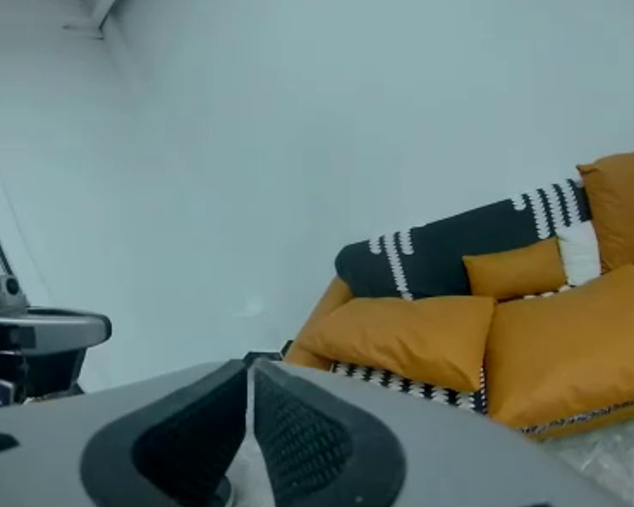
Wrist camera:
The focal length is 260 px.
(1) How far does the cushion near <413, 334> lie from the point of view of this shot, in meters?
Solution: ~0.678 meters
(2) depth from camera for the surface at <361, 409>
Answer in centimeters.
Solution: ~7.9 centimeters
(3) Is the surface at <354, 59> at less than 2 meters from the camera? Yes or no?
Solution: yes
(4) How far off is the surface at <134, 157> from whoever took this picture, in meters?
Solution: ~1.222 meters
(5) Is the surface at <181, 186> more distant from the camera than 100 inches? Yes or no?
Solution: no
